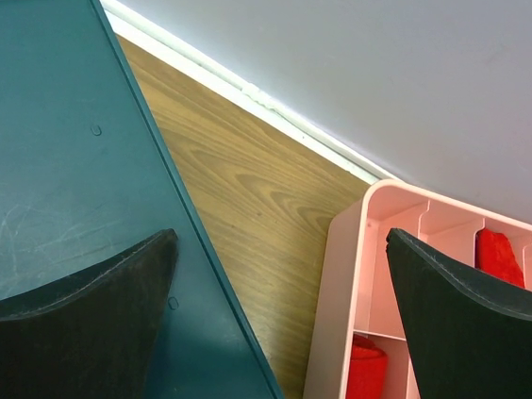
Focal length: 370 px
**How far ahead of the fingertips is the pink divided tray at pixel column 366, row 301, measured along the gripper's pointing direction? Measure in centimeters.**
6.1 cm

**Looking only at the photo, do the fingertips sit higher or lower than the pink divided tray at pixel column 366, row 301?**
Higher

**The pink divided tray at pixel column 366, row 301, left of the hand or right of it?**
Right

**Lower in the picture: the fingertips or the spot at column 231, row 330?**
The spot at column 231, row 330

